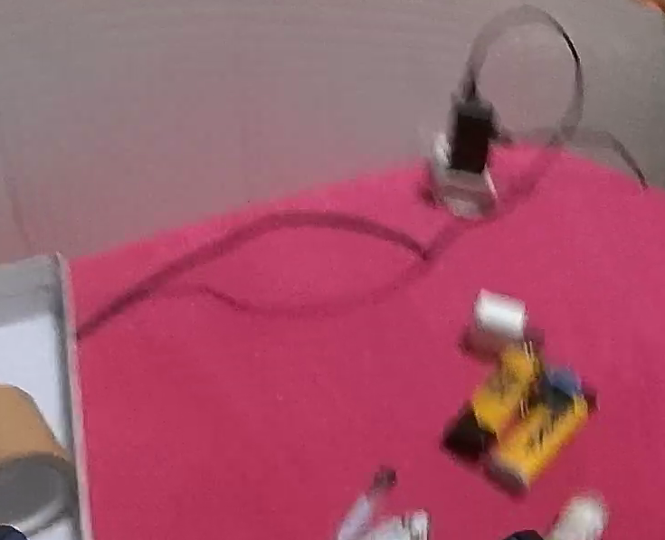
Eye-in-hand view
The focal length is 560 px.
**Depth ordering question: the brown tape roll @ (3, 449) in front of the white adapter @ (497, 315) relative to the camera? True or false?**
true

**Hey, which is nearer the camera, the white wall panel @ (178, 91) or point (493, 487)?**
point (493, 487)

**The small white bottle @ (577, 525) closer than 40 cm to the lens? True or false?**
true

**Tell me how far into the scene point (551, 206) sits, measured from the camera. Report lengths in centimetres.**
around 52.4 cm

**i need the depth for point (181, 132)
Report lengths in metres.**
around 0.424 m

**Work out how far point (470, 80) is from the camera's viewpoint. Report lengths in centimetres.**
around 46.1 cm

